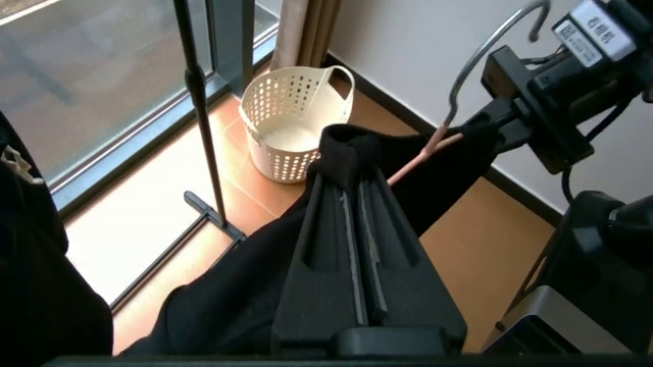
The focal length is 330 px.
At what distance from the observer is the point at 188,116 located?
4.484 ft

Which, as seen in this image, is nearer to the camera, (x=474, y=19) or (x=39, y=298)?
(x=39, y=298)

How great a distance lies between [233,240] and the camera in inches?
47.59

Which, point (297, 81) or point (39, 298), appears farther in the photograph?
point (297, 81)

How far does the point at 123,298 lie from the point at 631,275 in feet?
4.177

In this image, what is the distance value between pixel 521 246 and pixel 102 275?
1638 millimetres

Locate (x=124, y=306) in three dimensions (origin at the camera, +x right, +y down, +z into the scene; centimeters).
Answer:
(-64.9, 40.2, 106.8)

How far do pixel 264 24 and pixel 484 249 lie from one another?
1413 millimetres

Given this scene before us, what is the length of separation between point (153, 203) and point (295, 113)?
0.647 metres

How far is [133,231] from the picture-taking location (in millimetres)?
1171

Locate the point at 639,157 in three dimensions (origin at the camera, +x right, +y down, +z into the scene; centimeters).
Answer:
(106.3, -8.8, 109.7)

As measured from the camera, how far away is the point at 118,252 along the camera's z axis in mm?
1134

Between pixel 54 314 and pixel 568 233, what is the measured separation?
699 millimetres

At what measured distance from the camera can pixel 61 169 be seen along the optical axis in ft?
3.737

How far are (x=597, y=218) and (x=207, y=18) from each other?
1296 mm

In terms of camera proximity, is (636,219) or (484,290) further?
(484,290)

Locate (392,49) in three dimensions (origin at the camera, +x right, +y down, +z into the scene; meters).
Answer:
(0.276, -0.541, 1.324)

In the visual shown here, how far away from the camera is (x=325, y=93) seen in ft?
4.034

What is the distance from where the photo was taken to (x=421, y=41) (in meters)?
1.227

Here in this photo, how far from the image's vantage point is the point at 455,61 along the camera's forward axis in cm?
122.2

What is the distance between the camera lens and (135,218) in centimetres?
119.2
